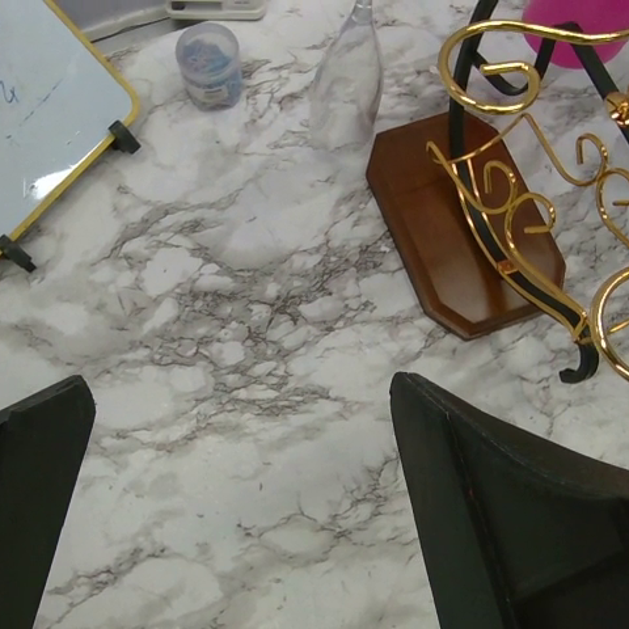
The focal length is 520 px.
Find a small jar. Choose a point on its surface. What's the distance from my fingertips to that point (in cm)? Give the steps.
Where the fingertips would meet: pixel (240, 385), depth ≈ 14.9 cm
Small jar: pixel (206, 46), depth ≈ 47.0 cm
Forward = object depth − fingertip depth = 47.0 − 14.9 = 32.1 cm
Right of the fingertips ≈ -4.7 cm
Down from the fingertips ≈ -27.2 cm
Straight-line distance = √(forward² + right² + down²) = √(32.1² + (-4.7)² + (-27.2)²) = 42.3 cm
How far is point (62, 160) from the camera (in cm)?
46.2
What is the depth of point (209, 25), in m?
0.473
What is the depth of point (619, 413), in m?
0.443
